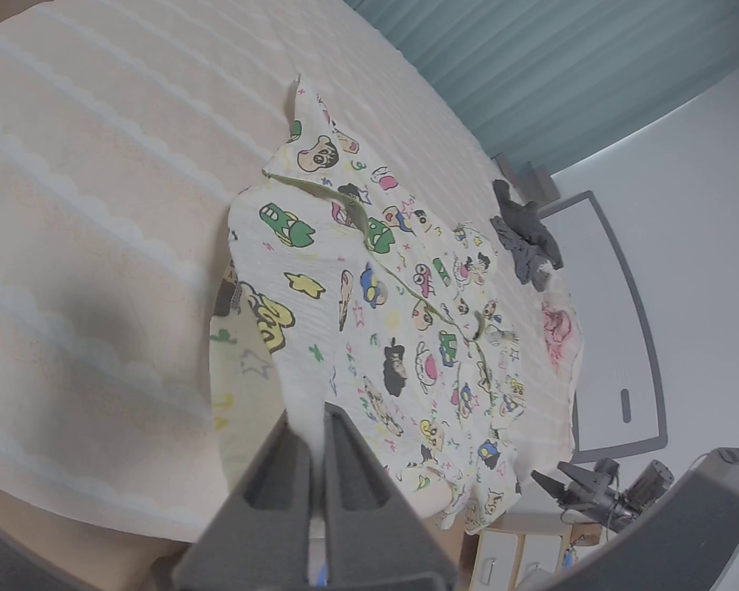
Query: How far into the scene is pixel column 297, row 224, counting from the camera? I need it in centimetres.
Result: ~20.4 centimetres
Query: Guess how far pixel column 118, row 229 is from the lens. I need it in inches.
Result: ~5.1 inches
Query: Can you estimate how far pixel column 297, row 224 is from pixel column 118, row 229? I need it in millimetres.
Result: ~131 millimetres
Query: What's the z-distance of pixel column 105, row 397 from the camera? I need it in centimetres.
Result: ~10.6 centimetres
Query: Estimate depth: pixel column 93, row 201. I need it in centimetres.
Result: ~11.7 centimetres
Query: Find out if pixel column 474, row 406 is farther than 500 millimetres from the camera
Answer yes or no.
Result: no
